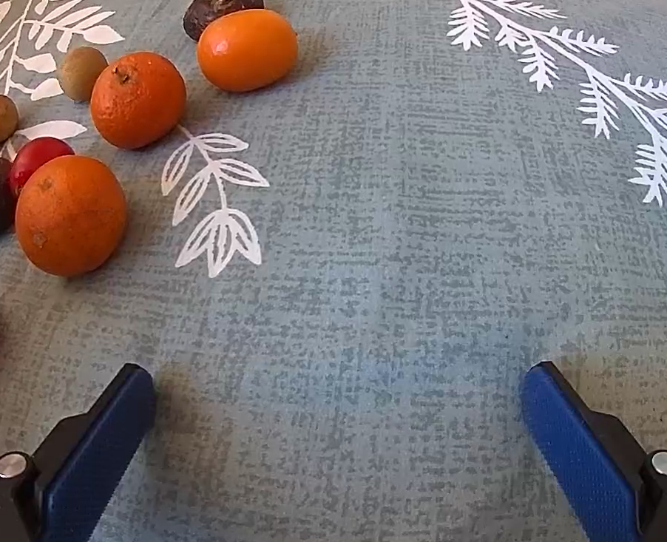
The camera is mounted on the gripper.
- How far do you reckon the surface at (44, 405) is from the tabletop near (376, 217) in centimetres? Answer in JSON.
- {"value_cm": 11.7}
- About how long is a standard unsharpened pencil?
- About 19 centimetres
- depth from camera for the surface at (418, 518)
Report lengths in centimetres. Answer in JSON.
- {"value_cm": 9.2}
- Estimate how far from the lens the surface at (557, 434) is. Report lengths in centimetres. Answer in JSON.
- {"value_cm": 8.5}
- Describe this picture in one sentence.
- A gripper with two blue-padded fingers is held open over a patterned cloth, with orange, red, brown and dark fruit-like items gathered toward the upper left.
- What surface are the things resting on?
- They are on a grey-green cloth printed with white leafy sprigs.
